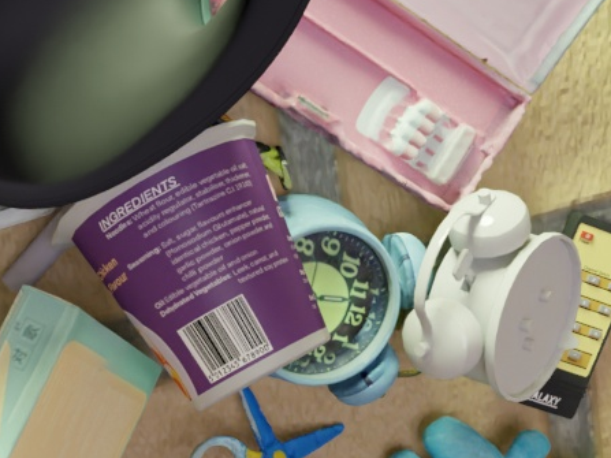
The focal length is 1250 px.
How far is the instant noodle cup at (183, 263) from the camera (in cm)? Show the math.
Opposite edges: (148, 171), (279, 369)
Real size ≈ 12.8 cm
Size in pixels = √((279 - 148)² + (369 - 171)²) = 237 px
Distance = focal length · real size / size in pixels = 1250 · 12.8 / 237 = 67.5 cm
